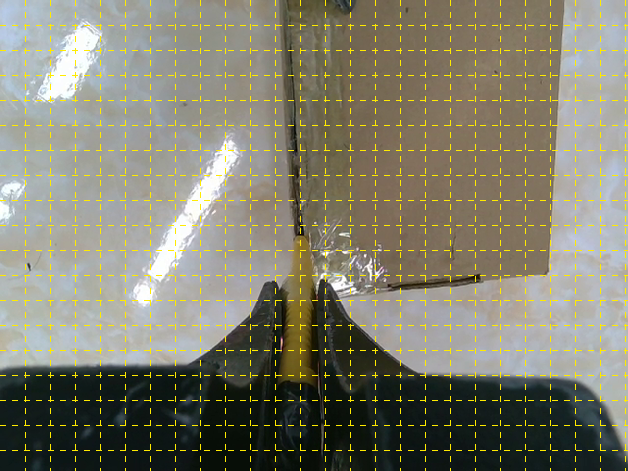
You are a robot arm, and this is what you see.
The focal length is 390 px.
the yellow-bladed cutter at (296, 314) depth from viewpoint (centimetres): 11.6
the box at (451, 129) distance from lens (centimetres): 18.5
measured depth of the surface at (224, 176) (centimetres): 20.7
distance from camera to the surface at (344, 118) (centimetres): 18.4
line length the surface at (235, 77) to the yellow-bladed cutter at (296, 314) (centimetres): 13.8
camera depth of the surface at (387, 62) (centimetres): 17.9
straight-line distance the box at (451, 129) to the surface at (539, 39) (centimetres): 5.8
